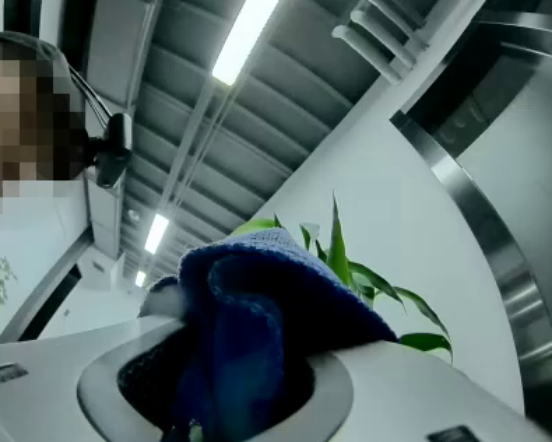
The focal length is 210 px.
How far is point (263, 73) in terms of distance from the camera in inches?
65.73

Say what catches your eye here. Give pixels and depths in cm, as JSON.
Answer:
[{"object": "cloth", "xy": [250, 326], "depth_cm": 8.9}]

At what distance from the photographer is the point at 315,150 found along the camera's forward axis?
2158mm

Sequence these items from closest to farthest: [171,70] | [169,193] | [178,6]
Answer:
1. [178,6]
2. [171,70]
3. [169,193]

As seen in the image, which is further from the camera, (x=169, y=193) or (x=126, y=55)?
(x=169, y=193)

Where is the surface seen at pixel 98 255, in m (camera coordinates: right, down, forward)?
(-4.418, 1.002, 4.128)

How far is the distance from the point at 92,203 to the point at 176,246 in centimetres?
180.0

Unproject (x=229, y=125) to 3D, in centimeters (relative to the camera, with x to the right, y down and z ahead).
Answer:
(-45.9, -101.8, 205.2)

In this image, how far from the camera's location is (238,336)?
90mm

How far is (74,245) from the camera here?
3.481m

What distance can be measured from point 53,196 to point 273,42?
150.30 inches

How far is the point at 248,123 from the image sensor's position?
203.3 cm

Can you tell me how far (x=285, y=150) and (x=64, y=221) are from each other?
14.025 feet

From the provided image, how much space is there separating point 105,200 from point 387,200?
3.676 metres

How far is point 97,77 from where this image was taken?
1287 millimetres

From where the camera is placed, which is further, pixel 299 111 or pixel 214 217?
pixel 214 217

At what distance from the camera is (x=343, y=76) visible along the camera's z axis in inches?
64.95

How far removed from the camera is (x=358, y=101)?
1.758m
